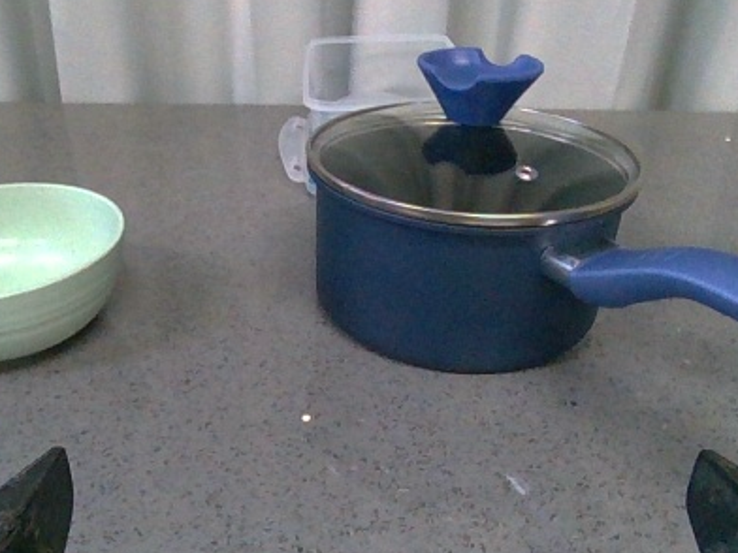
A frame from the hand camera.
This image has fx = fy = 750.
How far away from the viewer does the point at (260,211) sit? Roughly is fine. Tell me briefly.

I'd estimate 22 inches.

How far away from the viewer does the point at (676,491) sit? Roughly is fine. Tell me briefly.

I'd estimate 13 inches.

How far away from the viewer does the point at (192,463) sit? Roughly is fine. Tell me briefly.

I'd estimate 12 inches.

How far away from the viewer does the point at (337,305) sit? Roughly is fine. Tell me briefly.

I'd estimate 16 inches.

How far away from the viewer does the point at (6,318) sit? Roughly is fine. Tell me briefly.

I'd estimate 13 inches.

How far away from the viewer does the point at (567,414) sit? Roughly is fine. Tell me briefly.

I'd estimate 14 inches.

